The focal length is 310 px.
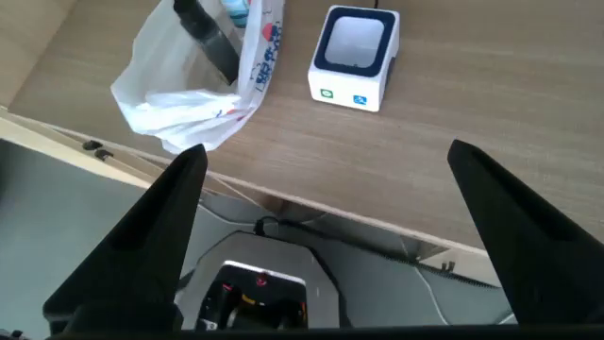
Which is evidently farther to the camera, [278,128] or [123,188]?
[123,188]

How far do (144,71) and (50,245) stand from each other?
132.4cm

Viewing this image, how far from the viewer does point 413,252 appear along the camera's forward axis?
104.5 cm

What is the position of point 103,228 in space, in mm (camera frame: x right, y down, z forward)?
(-857, 258, 1314)

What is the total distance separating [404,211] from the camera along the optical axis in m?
0.371

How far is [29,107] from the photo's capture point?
0.556 m

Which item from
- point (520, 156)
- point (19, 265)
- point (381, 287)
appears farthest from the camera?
point (19, 265)

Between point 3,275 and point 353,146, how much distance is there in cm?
167.2

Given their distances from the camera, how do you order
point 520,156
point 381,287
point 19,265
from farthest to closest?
point 19,265 > point 381,287 > point 520,156

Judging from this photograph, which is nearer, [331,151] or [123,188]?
[331,151]

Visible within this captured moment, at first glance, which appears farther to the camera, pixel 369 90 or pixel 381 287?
pixel 381 287

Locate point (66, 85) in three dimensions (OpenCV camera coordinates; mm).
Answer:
(-431, -151, 557)

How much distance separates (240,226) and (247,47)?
0.827 m

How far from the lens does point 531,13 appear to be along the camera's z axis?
43.4 centimetres

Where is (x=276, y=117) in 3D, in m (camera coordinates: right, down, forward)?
(-0.038, -0.074, 0.451)

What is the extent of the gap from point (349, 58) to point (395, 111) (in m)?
0.096

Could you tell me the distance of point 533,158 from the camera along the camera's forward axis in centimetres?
36.5

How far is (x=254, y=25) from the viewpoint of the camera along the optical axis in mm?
433

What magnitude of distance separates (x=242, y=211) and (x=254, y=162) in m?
0.767

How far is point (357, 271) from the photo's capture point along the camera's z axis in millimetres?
1090

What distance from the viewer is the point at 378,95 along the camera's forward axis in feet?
1.285

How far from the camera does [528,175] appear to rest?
36.0cm

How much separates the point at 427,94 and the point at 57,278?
5.080 feet
